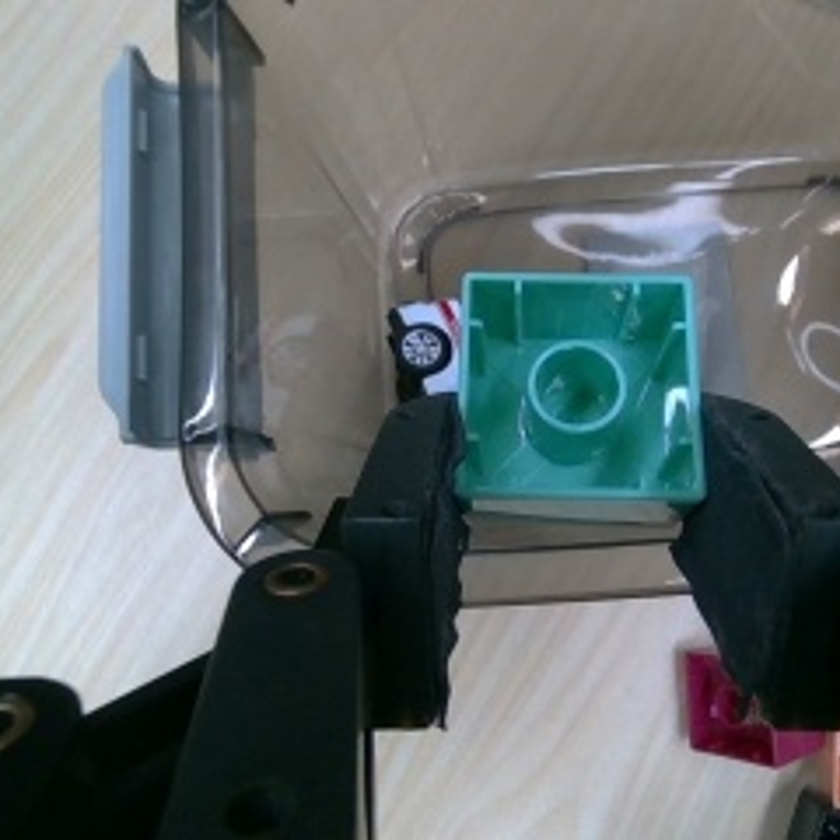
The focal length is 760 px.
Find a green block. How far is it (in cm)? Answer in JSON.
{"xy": [579, 383], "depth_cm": 10.9}
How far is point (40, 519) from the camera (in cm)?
27.6
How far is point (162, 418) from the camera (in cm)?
16.2
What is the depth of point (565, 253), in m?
0.282
